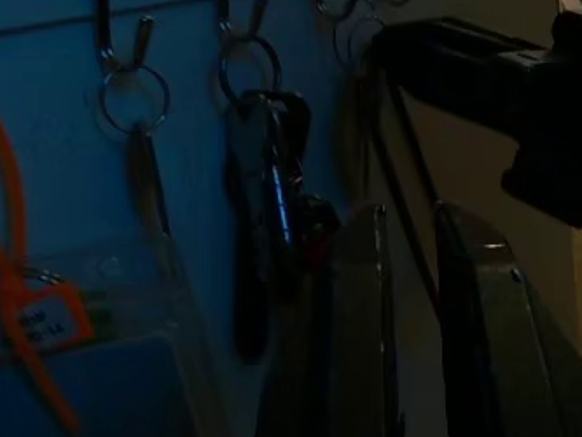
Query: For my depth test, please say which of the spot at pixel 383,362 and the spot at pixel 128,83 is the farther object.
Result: Looks like the spot at pixel 128,83.
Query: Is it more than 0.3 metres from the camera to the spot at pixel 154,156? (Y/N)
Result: N.
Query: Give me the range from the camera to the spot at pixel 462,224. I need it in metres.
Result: Close to 0.098 metres.
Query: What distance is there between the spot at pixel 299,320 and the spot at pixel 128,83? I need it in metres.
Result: I get 0.096 metres.
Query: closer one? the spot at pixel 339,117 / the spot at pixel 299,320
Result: The spot at pixel 299,320 is in front.
